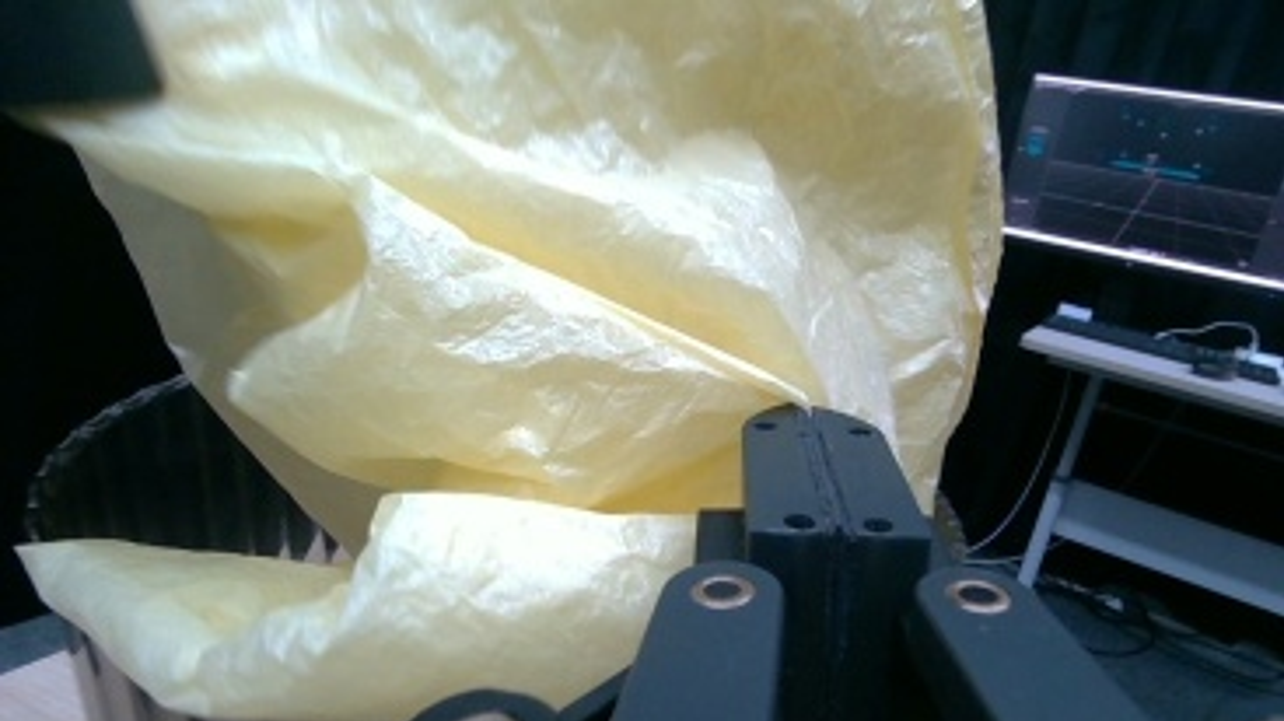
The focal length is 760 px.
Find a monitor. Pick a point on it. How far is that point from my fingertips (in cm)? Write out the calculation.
Where the fingertips would meet: pixel (800, 464), depth ≈ 11.2 cm
Monitor: pixel (1170, 180), depth ≈ 155.3 cm
Ahead = object depth - fingertip depth = 155.3 - 11.2 = 144.1 cm
Right of the fingertips ≈ 87.6 cm
Down from the fingertips ≈ -50.0 cm
Distance = √(ahead² + right² + down²) = √(144.1² + 87.6² + (-50.0)²) = 175.9 cm
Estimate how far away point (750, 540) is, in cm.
7.9
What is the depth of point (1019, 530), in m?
1.984
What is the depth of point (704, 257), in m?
0.122
